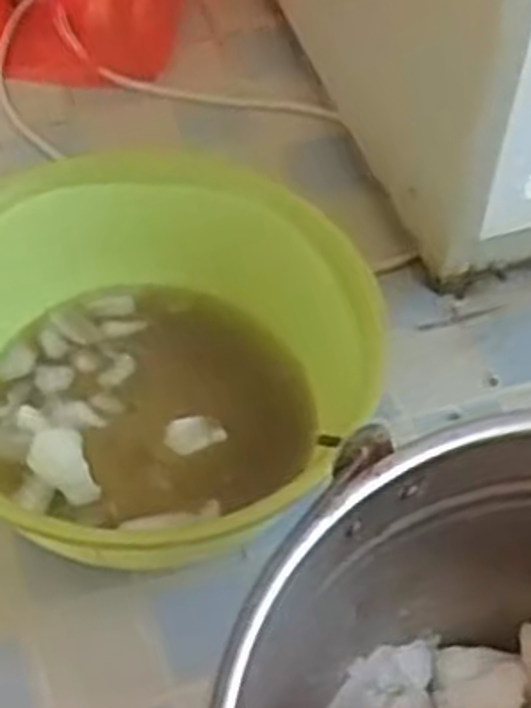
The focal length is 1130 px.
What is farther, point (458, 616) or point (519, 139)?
point (519, 139)

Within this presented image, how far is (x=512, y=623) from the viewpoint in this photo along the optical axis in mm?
582

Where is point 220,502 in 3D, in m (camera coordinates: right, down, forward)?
(-0.030, 0.097, 0.734)

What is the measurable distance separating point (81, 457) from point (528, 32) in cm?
37.8

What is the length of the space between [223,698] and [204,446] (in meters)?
0.376

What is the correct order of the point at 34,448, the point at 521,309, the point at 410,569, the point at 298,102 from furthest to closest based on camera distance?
the point at 298,102, the point at 521,309, the point at 34,448, the point at 410,569

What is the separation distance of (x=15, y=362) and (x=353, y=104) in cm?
57.6

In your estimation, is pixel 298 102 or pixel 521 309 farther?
pixel 298 102

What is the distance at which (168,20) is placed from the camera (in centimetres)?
100.0

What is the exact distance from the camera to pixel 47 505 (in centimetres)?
73.2

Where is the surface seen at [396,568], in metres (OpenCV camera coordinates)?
(0.062, 0.101, 0.526)

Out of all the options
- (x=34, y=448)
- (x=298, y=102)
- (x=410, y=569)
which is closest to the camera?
(x=410, y=569)

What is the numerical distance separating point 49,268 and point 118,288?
5.2 cm

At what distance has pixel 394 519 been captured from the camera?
1.559 feet

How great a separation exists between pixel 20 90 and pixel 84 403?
1.167ft

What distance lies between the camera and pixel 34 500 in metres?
0.733

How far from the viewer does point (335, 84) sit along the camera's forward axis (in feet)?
4.002

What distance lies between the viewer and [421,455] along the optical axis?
465mm

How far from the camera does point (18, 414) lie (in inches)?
30.16

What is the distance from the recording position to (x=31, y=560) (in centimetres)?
75.5

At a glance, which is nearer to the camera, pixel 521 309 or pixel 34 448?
pixel 34 448

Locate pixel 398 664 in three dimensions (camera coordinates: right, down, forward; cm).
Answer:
(6.7, 15.6, 55.4)

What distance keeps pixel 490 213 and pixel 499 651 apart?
33.5 cm
